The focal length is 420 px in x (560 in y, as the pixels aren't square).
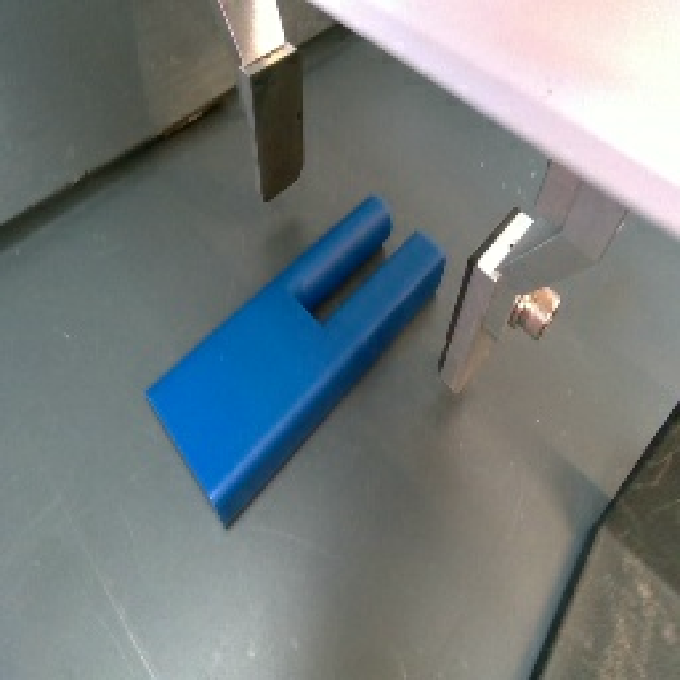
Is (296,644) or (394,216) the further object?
(394,216)

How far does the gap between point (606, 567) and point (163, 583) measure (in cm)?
11.8

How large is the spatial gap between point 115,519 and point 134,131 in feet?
0.426

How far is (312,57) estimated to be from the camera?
238 mm

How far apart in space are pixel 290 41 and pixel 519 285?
0.592 feet

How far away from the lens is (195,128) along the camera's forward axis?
0.676 feet

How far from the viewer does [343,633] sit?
10.7 cm

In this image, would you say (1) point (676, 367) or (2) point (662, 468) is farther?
(1) point (676, 367)

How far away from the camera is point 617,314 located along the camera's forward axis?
15.8 centimetres

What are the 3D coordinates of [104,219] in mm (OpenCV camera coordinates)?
(-96, -39, 175)

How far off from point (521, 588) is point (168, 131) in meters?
0.200

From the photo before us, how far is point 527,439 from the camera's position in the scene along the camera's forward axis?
13.3 cm

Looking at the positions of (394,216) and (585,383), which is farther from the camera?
(394,216)

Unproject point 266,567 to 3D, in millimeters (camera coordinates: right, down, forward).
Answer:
(-18, 46, 114)

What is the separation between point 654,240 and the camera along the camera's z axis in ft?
0.583

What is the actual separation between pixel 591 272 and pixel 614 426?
0.054 meters

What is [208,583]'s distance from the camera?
111 millimetres

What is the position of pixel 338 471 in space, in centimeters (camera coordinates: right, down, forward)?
(0.2, 2.9, 12.7)

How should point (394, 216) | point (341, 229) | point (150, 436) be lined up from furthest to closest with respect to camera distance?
1. point (394, 216)
2. point (341, 229)
3. point (150, 436)

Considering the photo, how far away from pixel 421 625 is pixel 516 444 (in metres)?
0.053

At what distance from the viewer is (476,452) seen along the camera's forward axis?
13.1 cm

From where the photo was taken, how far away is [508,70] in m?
0.067

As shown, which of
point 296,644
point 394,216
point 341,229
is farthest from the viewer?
point 394,216
